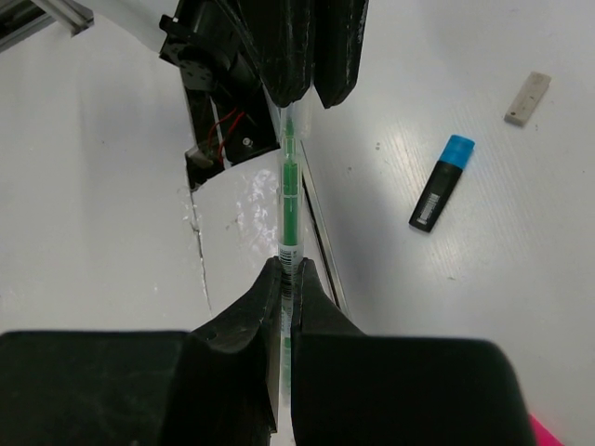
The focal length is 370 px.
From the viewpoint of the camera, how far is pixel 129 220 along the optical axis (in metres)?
0.500

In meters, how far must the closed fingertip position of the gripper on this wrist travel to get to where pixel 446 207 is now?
0.275

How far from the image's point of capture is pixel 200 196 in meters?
0.470

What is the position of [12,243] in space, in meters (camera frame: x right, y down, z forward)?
(-0.454, 0.037, 0.559)

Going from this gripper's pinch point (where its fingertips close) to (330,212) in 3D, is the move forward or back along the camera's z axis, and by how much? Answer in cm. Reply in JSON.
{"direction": "forward", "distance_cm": 26.5}

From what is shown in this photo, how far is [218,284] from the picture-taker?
1.424 feet

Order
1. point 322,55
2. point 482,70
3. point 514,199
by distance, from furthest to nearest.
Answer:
point 482,70 > point 514,199 > point 322,55

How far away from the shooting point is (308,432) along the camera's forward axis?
0.094 feet

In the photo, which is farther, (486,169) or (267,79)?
(486,169)

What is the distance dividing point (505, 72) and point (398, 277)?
0.818 feet

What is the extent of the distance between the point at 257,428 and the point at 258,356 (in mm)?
22

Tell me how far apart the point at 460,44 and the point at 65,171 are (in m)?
0.580

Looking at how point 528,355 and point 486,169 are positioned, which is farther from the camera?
point 486,169

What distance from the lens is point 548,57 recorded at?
0.378 meters

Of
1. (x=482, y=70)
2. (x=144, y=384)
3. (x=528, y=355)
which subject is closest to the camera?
(x=144, y=384)

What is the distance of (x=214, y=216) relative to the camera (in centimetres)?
45.6

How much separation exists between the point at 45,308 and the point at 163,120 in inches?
12.41

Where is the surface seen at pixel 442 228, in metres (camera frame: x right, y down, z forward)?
(0.141, 0.008, 0.373)

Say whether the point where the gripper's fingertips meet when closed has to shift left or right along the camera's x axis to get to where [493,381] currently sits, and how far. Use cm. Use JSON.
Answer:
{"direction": "right", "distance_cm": 2.2}

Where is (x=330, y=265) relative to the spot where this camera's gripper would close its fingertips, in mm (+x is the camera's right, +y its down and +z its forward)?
(33, 30, 250)

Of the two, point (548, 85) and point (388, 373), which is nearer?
point (388, 373)

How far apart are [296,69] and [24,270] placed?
61.9 cm

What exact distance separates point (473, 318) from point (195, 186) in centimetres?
35.9

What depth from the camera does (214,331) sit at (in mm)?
76

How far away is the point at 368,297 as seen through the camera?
380 mm

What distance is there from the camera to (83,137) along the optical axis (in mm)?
562

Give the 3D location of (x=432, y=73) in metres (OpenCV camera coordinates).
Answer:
(0.145, -0.167, 0.413)
